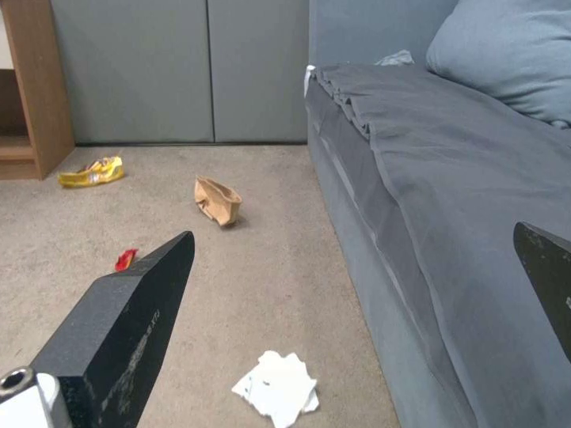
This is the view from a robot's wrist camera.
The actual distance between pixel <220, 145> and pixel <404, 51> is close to 29.8 inches.
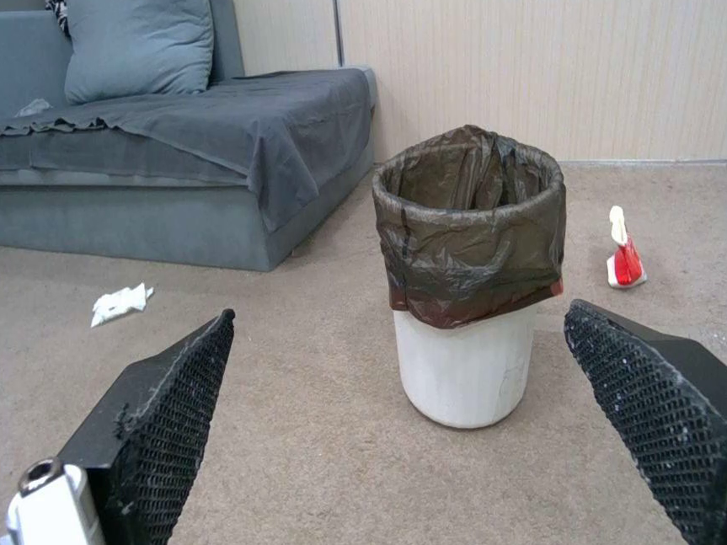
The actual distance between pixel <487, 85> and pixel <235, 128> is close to 34.9 inches.
